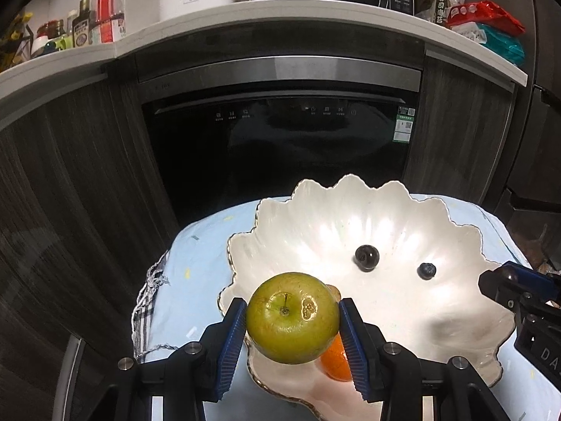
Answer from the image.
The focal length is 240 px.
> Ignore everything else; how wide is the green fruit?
Roughly 0.043 m.
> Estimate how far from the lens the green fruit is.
Roughly 0.098 m.
